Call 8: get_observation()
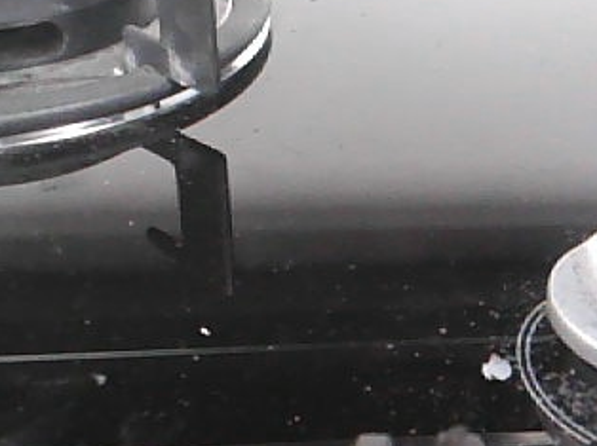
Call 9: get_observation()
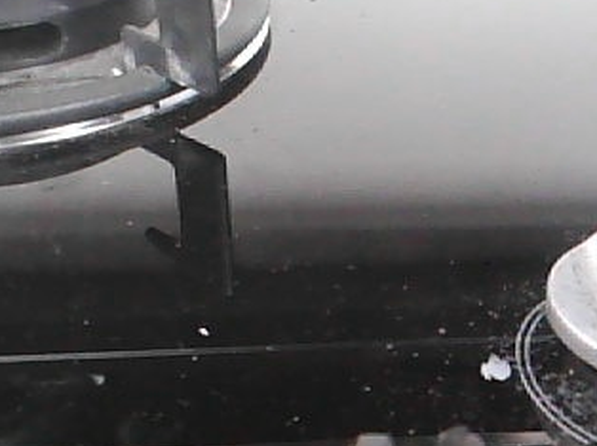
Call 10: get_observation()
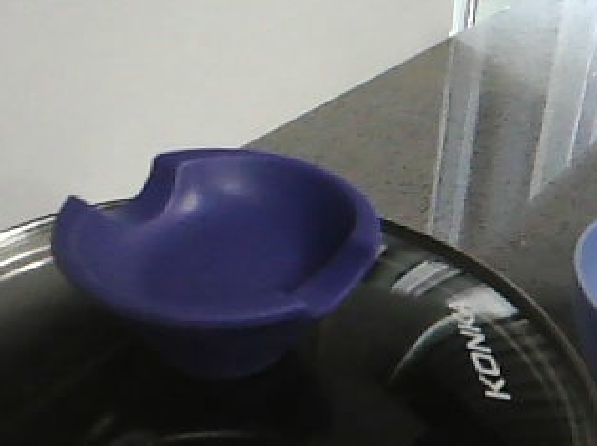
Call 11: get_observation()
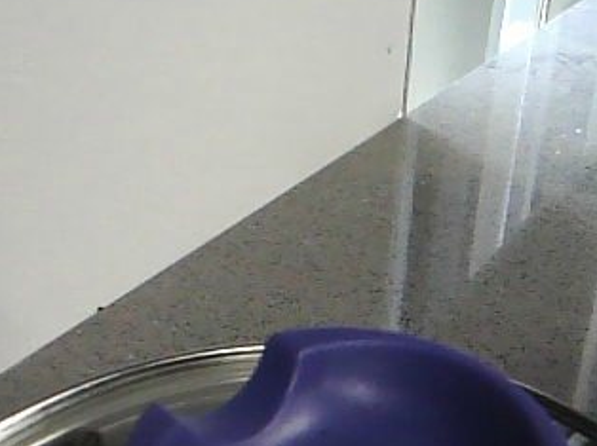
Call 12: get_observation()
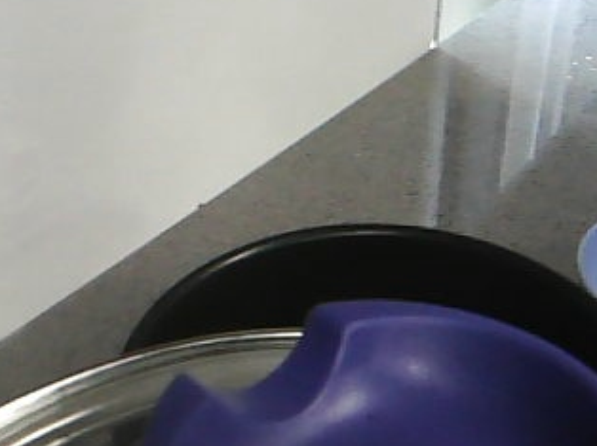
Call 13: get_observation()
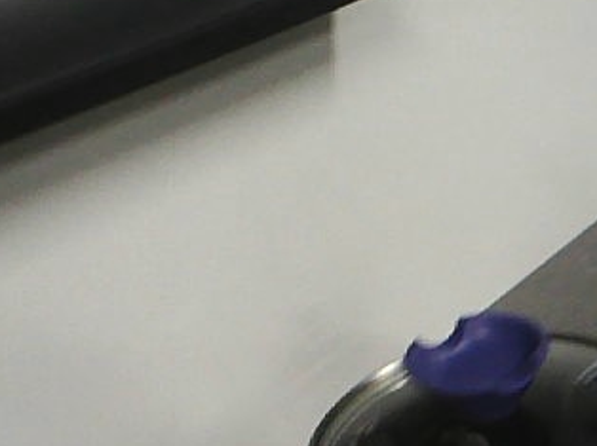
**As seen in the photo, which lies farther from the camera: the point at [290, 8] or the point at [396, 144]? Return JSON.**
{"estimate": "point at [396, 144]"}

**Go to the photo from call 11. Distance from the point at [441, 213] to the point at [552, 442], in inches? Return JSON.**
{"estimate_in": 19.3}

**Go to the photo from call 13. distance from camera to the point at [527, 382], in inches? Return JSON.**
{"estimate_in": 14.2}

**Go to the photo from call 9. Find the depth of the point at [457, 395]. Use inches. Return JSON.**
{"estimate_in": 7.2}

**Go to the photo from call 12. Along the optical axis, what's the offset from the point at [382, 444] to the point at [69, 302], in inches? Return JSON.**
{"estimate_in": 16.9}

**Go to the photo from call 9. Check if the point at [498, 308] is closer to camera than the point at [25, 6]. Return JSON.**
{"estimate": true}

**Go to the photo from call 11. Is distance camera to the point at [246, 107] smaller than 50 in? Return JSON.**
{"estimate": true}

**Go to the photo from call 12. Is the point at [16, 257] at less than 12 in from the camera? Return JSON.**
{"estimate": false}

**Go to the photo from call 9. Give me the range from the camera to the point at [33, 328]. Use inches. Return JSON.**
{"estimate_in": 8.1}

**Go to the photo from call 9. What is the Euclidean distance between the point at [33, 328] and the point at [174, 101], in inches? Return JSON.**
{"estimate_in": 3.7}

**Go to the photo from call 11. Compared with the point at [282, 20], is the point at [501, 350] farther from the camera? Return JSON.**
{"estimate": false}

